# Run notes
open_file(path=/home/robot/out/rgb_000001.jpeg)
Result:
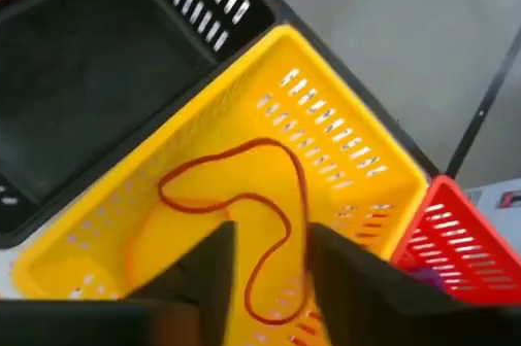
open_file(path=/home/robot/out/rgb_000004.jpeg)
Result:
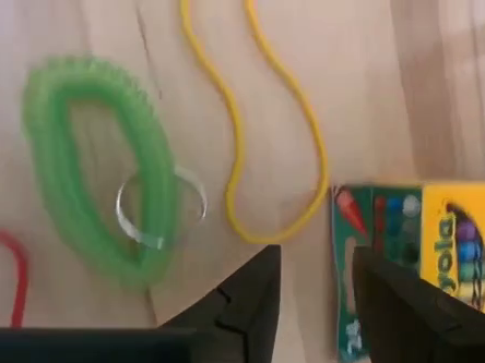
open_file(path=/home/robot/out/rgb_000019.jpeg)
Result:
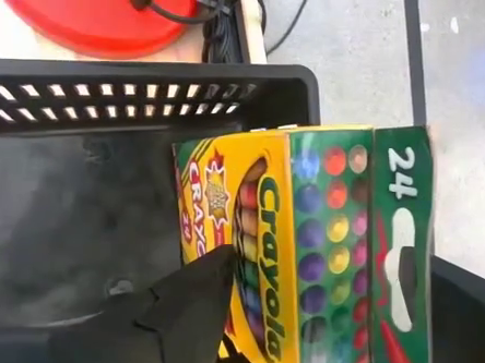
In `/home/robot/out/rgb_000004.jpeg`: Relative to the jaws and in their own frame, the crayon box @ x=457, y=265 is five centimetres to the right, one centimetre down and one centimetre forward.
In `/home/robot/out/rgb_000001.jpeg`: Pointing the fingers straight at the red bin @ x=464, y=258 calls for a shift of thirteen centimetres to the right and seven centimetres down.
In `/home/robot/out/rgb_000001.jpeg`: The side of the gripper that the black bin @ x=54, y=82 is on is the left.
